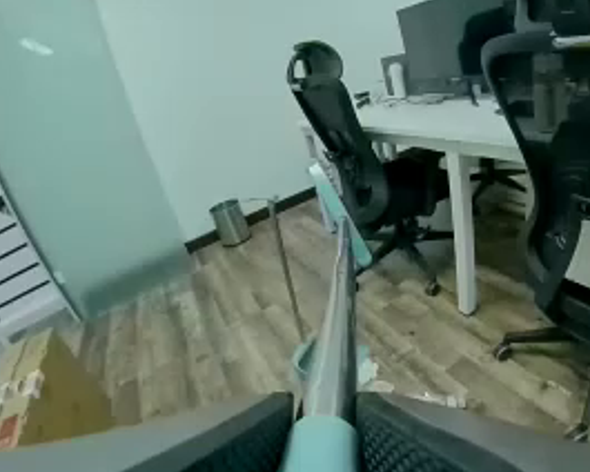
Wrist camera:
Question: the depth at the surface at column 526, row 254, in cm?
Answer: ~75 cm

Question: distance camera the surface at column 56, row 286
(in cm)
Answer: ~208 cm

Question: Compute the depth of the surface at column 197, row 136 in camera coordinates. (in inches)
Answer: ~94 in

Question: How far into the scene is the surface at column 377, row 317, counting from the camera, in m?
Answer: ~1.40 m

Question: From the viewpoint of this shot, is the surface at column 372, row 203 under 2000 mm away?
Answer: yes

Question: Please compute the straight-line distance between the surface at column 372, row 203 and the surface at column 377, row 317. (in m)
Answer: ~0.49 m

